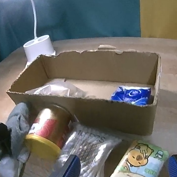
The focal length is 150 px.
Q: Checking: how far is the cartoon-printed tissue pack near 138,171 from my camera right now, in metres?
A: 0.134
Q: Distance of the blue packet near 132,95 from the lens, in metres?
A: 0.228
Q: Work out which of point 33,5 and the glove near 18,132 is closer to the camera.
A: glove near 18,132
Q: What's the 3D distance point 22,27 to the cartoon-printed tissue pack near 138,171, in metres?
A: 0.732
